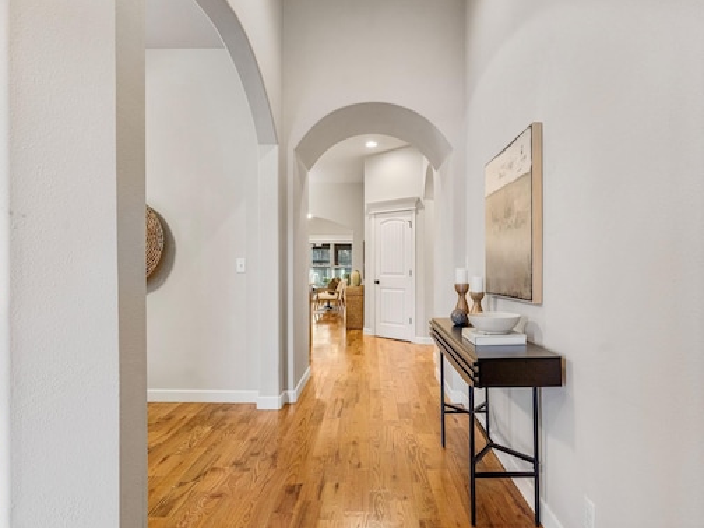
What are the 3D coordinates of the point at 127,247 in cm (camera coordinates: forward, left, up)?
(123, 68, 5)

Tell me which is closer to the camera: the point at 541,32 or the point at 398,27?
the point at 541,32

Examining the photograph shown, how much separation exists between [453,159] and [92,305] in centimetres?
288

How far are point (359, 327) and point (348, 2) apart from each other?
5.36 m

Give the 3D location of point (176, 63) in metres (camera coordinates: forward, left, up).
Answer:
(3.49, 1.50, 1.73)

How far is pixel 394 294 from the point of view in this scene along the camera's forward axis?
21.7ft

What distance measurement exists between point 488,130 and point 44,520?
283cm

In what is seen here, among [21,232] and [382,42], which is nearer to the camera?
[21,232]

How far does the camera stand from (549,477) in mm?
1687

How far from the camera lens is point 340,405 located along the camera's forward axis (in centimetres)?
333

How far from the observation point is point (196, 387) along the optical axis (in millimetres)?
3524

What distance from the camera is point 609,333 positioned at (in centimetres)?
128

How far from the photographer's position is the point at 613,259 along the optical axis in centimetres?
125

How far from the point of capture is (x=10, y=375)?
1.17 m

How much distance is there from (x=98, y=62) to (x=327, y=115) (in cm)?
240

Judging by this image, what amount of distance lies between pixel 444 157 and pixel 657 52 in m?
2.62

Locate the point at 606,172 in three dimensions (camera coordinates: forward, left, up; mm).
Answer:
(1293, -861, 308)

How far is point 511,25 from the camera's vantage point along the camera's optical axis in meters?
2.17

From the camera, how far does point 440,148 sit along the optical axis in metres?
3.63

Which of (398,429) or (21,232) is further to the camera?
(398,429)

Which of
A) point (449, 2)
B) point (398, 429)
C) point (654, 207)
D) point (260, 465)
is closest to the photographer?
point (654, 207)

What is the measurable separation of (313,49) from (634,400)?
11.3 ft

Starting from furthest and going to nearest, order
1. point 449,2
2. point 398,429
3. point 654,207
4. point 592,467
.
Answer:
point 449,2, point 398,429, point 592,467, point 654,207
